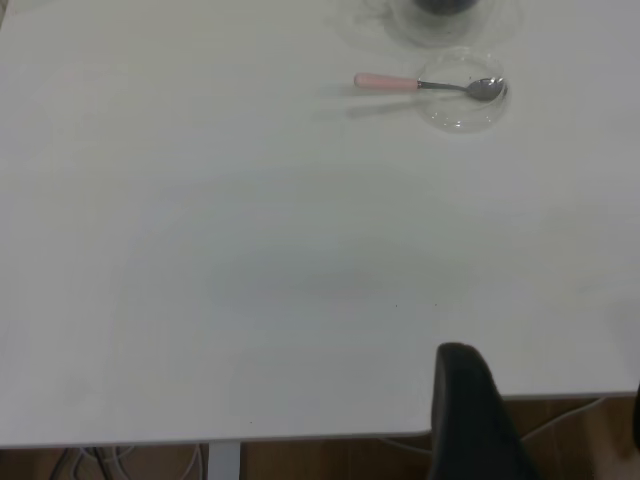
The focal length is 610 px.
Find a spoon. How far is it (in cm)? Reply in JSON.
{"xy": [485, 90], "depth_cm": 57.7}
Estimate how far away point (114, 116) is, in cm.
57.3
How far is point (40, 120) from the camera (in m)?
0.571
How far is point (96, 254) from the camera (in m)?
0.511
